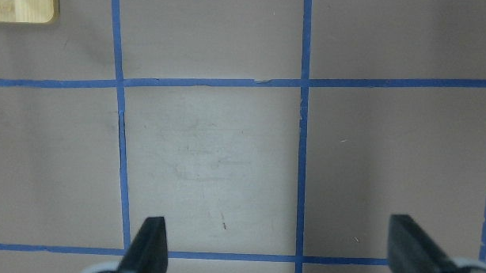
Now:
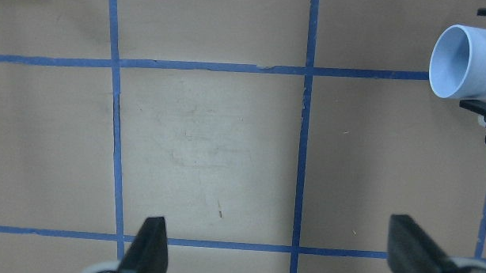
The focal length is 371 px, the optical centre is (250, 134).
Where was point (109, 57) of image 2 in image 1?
[114, 77]
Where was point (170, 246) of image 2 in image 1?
[176, 258]
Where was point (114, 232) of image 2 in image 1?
[122, 247]
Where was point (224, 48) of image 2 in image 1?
[222, 65]
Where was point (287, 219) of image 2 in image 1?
[290, 229]
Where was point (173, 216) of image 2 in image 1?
[178, 229]
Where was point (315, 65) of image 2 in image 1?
[310, 77]
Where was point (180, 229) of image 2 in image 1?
[185, 242]
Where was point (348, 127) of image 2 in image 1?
[346, 135]
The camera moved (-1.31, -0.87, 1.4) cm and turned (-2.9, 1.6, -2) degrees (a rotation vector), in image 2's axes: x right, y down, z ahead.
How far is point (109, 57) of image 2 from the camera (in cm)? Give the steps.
In image 1: (114, 77)
Lens distortion: small
With the camera's turn undone = (114, 77) rotated by (2.9, -1.6, 2) degrees = (103, 52)
Shift in x = 103 - 109 = -6 px, too small to triangulate
Depth by eye ≈ 45.6 cm
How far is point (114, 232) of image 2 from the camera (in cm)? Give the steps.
In image 1: (122, 247)
Lens distortion: small
With the camera's turn undone = (122, 247) rotated by (2.9, -1.6, 2) degrees = (109, 223)
Shift in y = 223 - 232 = -9 px, too small to triangulate
Depth by eye ≈ 50.5 cm
